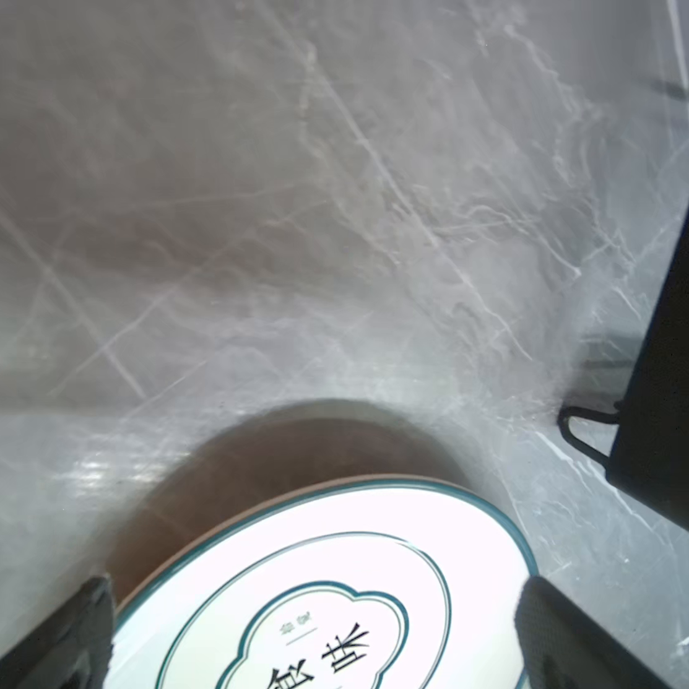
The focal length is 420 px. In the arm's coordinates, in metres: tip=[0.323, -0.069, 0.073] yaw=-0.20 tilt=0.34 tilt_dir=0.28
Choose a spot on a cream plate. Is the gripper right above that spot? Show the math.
Cream plate: pixel (327, 623)
Spot straight below the gripper: (270, 462)
Error right in the picture ≈ 0.020 m
Error up in the picture ≈ -0.073 m
Picture right, in the arm's axes = (cos(yaw), sin(yaw)) = (cos(-0.20), sin(-0.20)) = (0.980, -0.199)
Picture up, in the arm's axes = (-sin(yaw), cos(yaw)) = (0.199, 0.980)
Move = error right * picture right + error up * picture up = 0.020 * (0.980, -0.199) + (-0.073) * (0.199, 0.980) = (0.005, -0.076) m
Target = tip + move = (0.323, -0.069) + (0.005, -0.076) = (0.328, -0.145) m
Distance to move = sqrt(0.005^2 + (-0.076)^2) = 0.076 m
Lined up (within 0.02 m)? 0.076 >= 0.02, so no
